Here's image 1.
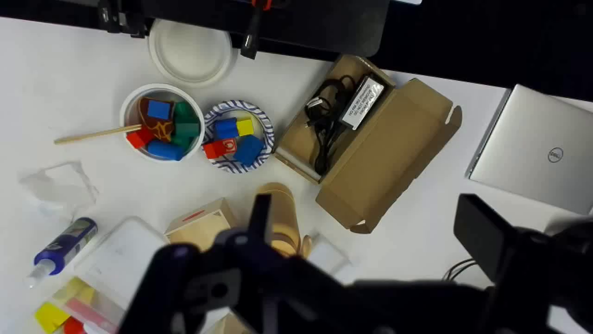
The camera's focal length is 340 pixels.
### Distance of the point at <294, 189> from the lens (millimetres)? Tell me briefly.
772 millimeters or so.

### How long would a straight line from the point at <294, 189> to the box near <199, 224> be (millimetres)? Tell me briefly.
Roughly 230 millimeters.

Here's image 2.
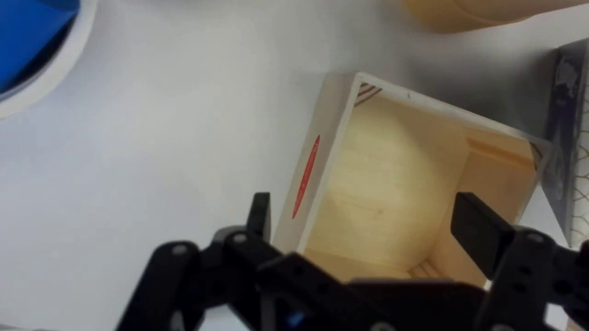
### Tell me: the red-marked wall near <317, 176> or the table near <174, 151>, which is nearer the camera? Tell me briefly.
Should be the red-marked wall.

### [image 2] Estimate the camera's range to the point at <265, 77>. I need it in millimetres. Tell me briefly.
221 millimeters, roughly.

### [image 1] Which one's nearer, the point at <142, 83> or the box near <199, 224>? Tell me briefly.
Should be the point at <142, 83>.

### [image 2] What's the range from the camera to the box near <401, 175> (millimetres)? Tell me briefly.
About 257 millimeters from the camera.

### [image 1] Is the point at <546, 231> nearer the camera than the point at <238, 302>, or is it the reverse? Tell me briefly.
The point at <238, 302>, it seems.

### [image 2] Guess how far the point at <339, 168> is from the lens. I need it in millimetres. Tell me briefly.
Estimated at 247 millimeters.

